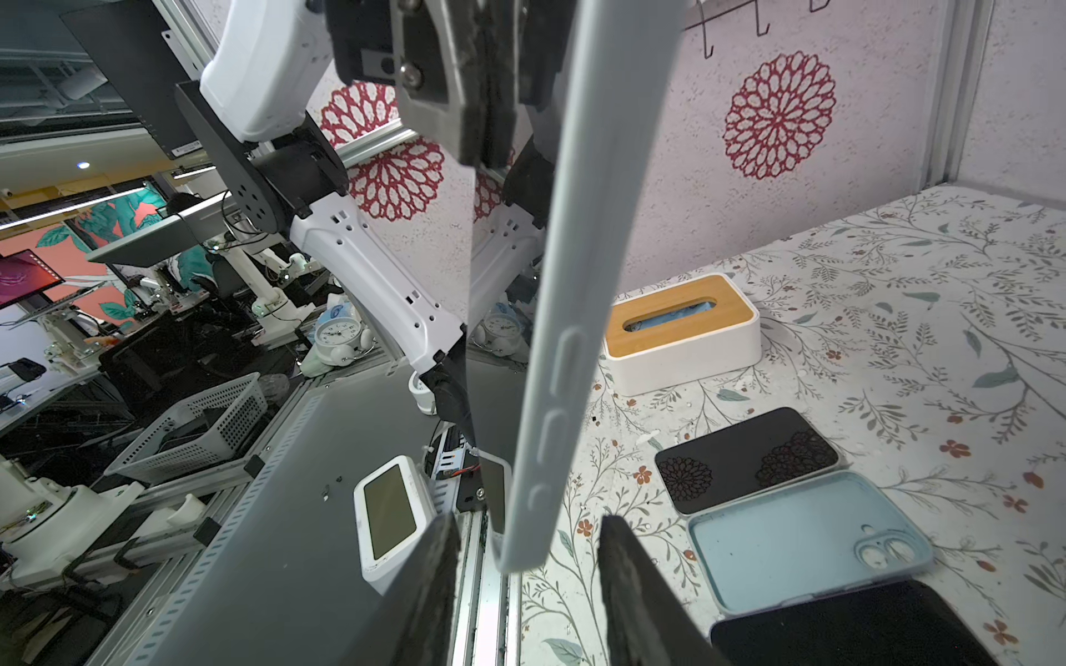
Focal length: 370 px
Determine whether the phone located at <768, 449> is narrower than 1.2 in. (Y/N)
N
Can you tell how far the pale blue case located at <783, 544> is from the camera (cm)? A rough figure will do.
30 cm
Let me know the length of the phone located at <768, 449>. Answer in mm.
147 mm
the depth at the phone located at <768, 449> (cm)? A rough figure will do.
35 cm
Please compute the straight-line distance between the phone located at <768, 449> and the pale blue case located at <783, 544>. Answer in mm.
82 mm
